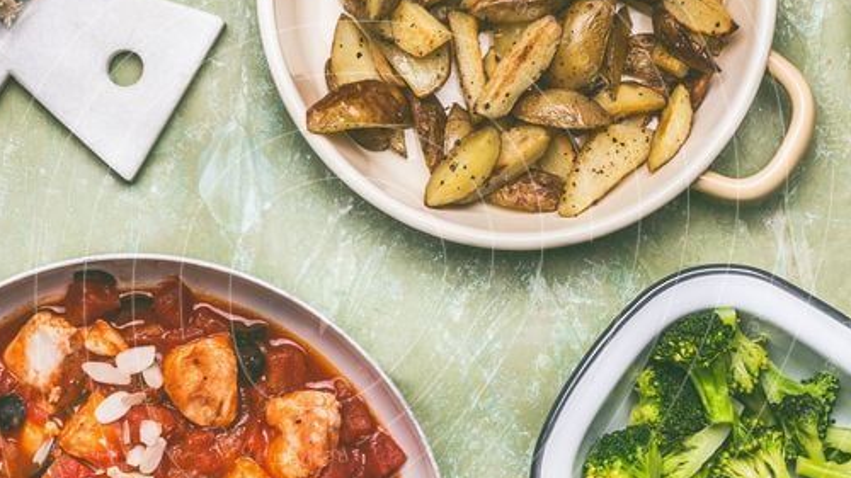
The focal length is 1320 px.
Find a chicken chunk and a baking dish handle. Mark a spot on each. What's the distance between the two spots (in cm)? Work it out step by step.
Chicken chunk: at (302, 436), depth: about 54.8 cm
Baking dish handle: at (783, 152), depth: about 54.9 cm
Gap across the image: about 23.3 cm
Depth gap = 54.9 - 54.8 = 0.1 cm
Straight-line distance = sqrt(gap across the image^2 + depth gap^2) = sqrt(23.3^2 + 0.1^2) = 23.3 cm
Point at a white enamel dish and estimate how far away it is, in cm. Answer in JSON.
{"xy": [28, 296], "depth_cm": 55.4}
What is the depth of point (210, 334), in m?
0.560
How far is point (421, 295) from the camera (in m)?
0.579
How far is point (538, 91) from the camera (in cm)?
55.0
